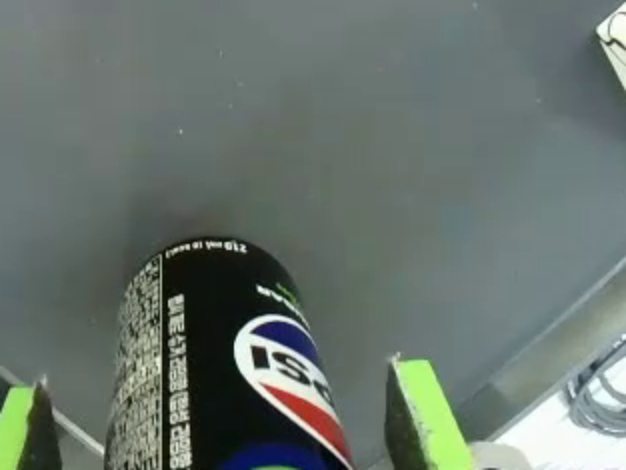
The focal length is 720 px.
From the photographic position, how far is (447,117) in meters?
0.203

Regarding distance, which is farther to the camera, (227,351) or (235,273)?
(235,273)

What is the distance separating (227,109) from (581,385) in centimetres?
33.8

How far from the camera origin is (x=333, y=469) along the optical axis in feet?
0.411

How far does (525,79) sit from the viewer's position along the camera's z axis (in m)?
0.203

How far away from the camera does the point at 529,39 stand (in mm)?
198

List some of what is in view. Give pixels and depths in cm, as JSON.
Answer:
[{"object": "can", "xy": [235, 465], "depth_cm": 11.7}]

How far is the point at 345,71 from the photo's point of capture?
191mm

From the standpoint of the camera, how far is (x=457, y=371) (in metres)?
0.242

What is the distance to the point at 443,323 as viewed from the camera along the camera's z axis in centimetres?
23.2

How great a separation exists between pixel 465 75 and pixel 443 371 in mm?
100

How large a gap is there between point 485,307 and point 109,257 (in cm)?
12.1

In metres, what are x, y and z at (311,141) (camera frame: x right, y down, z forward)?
(0.000, -0.026, 0.198)

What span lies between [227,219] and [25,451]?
104 millimetres

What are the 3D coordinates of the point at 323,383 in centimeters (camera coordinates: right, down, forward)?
(0.3, 3.2, 15.6)

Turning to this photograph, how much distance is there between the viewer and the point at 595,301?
9.51 inches

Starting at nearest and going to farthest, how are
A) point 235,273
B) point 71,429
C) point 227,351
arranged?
point 227,351 → point 235,273 → point 71,429

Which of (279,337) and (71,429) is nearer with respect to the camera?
(279,337)
